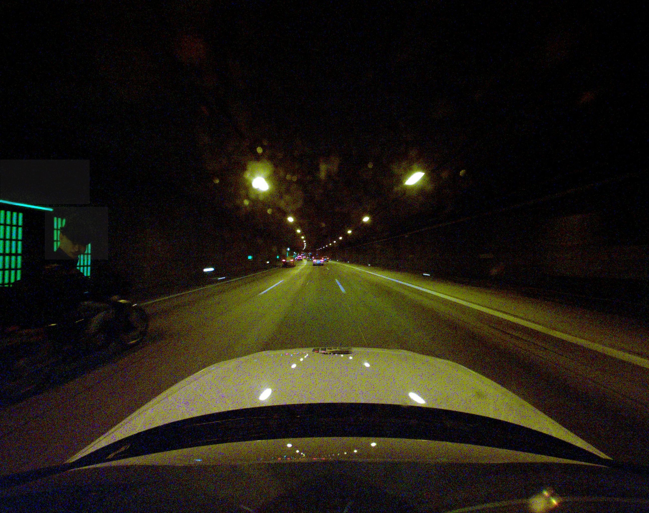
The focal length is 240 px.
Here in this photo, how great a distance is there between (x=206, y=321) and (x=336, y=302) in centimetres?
379

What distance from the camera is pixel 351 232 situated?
113ft

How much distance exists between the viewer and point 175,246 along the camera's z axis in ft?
42.3

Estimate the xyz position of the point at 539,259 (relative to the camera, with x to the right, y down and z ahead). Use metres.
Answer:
(8.08, 0.16, 9.30)

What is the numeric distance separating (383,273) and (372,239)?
17.9 m

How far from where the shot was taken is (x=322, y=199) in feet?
49.9

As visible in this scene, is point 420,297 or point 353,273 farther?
point 353,273

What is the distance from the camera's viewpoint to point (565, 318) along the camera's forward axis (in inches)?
221

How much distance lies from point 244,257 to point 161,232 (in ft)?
42.3

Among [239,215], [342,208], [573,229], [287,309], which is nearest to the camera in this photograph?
[287,309]

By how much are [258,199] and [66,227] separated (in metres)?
9.49

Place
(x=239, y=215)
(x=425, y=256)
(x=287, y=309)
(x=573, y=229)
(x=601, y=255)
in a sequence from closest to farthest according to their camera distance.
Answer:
1. (x=287, y=309)
2. (x=601, y=255)
3. (x=573, y=229)
4. (x=425, y=256)
5. (x=239, y=215)

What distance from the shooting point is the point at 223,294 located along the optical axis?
9921 millimetres

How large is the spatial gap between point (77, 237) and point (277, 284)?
317 inches

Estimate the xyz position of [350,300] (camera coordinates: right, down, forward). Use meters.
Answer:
(0.72, 1.51, 8.09)

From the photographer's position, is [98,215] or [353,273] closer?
[98,215]

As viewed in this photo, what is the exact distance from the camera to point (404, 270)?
73.8 ft

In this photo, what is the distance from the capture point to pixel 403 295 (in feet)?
29.5

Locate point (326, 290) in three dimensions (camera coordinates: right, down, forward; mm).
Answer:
(-121, 1533, 10731)

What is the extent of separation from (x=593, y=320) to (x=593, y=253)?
341 centimetres

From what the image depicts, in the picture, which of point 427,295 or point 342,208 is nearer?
point 427,295

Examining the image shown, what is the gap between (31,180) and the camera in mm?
6415

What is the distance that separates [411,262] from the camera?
73.9ft
